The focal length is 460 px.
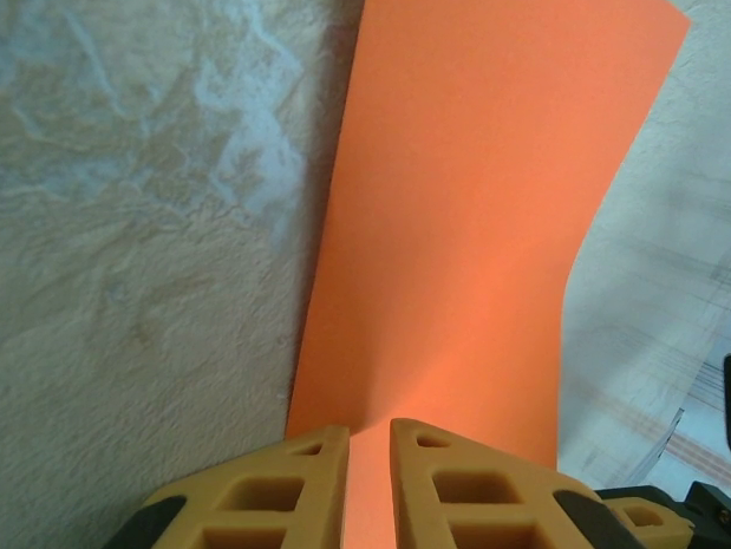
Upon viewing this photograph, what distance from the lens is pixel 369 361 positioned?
82 mm

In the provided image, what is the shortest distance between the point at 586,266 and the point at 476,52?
99 mm

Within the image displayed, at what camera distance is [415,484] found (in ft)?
0.22

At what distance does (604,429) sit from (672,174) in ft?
0.57

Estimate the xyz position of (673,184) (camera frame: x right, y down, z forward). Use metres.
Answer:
(0.118, -0.034, 0.175)

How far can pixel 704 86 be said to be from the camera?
154 millimetres

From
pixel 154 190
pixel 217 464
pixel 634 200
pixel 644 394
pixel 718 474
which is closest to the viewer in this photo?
pixel 154 190

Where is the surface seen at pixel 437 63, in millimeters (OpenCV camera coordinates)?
(10, -31, 66)

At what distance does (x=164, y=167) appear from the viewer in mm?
50

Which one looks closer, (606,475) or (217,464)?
(217,464)

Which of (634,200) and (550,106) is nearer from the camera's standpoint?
(550,106)

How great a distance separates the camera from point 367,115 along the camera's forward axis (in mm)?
64

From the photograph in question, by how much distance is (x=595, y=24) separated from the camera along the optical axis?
86mm

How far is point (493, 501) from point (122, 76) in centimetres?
7.5

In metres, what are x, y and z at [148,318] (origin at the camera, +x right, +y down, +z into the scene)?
(-0.026, 0.005, 0.055)

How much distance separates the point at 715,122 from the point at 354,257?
182mm

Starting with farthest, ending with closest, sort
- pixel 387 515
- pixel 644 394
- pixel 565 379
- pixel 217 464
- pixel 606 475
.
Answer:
pixel 606 475 > pixel 644 394 > pixel 565 379 > pixel 387 515 > pixel 217 464

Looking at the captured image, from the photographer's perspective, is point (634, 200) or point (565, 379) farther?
point (565, 379)

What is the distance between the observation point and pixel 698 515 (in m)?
0.17

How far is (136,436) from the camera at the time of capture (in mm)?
61

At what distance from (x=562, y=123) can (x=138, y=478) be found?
96mm

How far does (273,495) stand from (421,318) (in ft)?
0.13

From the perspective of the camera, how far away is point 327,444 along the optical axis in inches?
3.13
